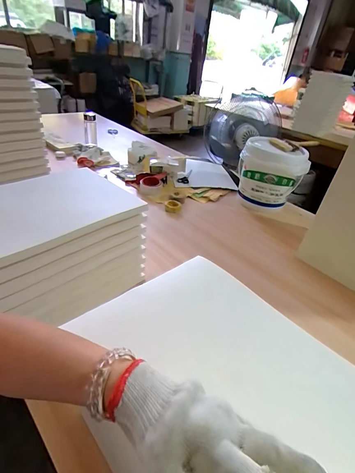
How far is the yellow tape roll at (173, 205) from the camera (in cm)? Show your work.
Edges: (164, 206), (181, 206)
Real span ≈ 6.7 cm
Apparent span = 181 - 164 = 17 px
Focal length ≈ 270 px
Depth = focal length × real span / apparent span = 270 × 6.7 / 17 = 106.4 cm
